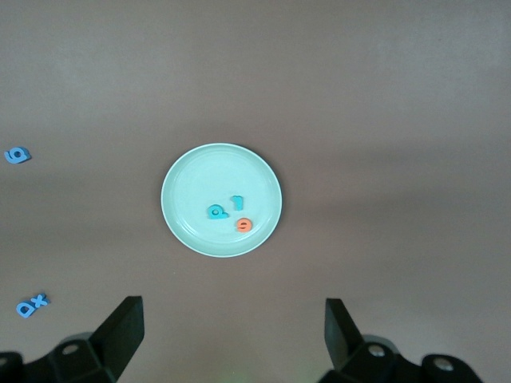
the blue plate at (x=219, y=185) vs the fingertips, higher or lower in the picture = higher
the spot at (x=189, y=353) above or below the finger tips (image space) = below
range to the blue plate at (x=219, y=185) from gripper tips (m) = 0.371
